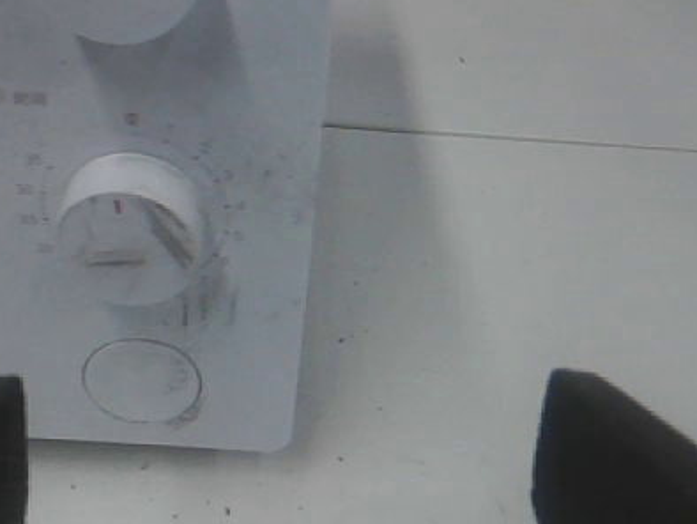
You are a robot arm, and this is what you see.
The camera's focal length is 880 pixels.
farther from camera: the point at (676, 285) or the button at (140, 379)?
point at (676, 285)

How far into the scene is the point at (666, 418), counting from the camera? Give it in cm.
34.9

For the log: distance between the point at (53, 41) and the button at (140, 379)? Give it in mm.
110

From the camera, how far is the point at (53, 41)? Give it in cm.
20.0

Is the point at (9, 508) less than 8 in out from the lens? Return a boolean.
True

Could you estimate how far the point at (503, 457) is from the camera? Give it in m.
0.323

